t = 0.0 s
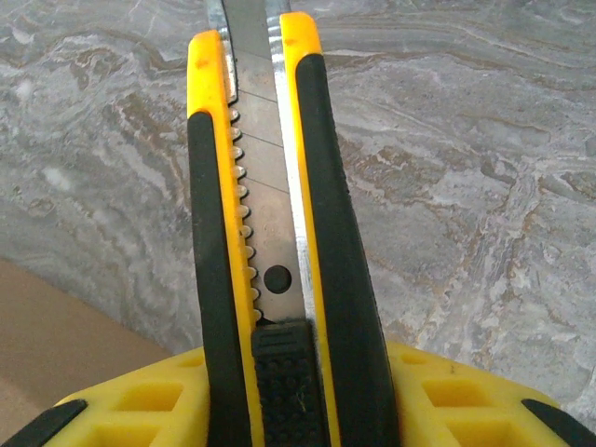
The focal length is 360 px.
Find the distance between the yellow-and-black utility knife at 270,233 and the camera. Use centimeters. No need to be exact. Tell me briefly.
8 cm from the camera.

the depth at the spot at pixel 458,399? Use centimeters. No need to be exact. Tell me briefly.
Approximately 7 cm.

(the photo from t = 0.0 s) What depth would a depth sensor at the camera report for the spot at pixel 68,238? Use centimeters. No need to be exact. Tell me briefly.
Somewhere near 27 cm.

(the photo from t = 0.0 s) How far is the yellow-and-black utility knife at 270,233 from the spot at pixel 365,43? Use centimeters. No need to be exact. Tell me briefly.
About 30 cm apart.

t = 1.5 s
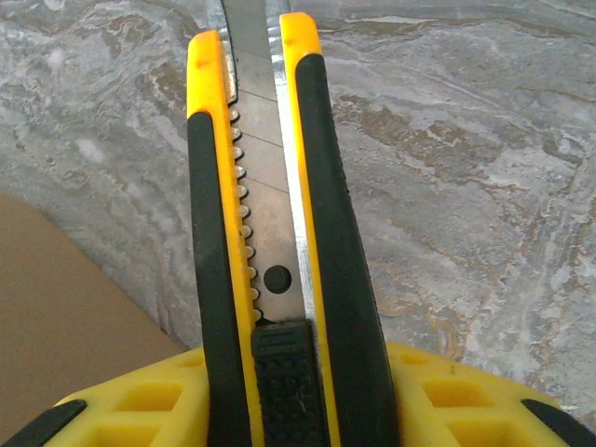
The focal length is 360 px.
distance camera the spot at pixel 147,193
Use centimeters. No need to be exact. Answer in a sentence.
It's about 27 cm away.

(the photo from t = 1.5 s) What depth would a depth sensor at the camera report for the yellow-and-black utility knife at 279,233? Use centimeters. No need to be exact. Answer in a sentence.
It's 8 cm away.

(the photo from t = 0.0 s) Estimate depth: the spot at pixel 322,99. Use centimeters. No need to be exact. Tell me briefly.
7 cm.

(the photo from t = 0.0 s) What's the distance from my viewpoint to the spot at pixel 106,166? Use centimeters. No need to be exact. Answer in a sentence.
It's roughly 30 cm from the lens.

